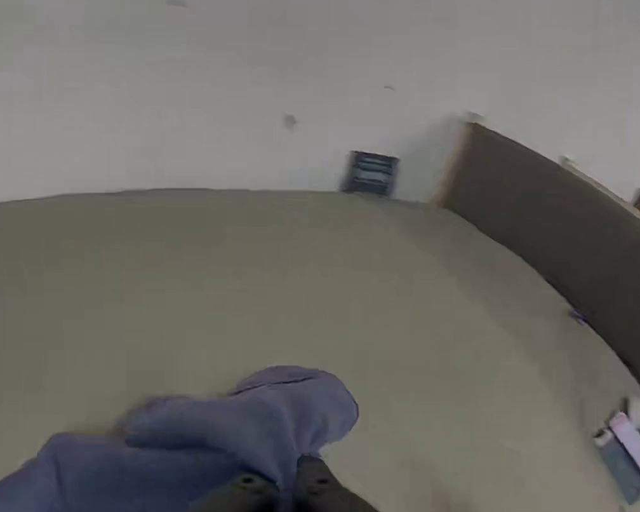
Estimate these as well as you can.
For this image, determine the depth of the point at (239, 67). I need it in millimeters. 805
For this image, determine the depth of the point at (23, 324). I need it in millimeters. 363
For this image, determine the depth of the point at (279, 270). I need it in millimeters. 615
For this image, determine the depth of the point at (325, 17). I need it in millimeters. 814
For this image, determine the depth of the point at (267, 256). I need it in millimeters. 646
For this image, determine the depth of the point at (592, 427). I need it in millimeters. 450
